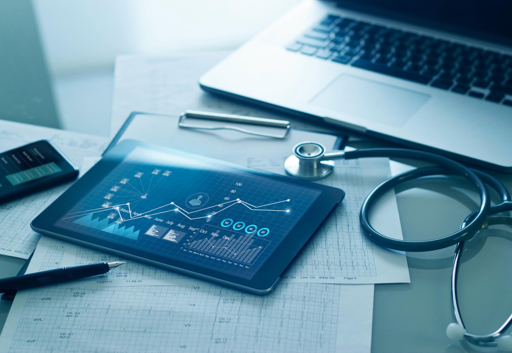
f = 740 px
Next, the distance between the clipboard at pixel [212, 138] and point [188, 97].
A. 9.7 cm B. 4.9 cm C. 2.5 cm D. 19.3 cm
-> A. 9.7 cm
How far away does the clipboard sit from the point where this was shot?
A. 79.3 cm B. 21.3 cm C. 41.1 cm
-> A. 79.3 cm
From this vantage point, how far off is the keyboard key at pixel [391, 71]?
A. 119.1 cm B. 170.0 cm C. 58.4 cm D. 83.4 cm
-> D. 83.4 cm
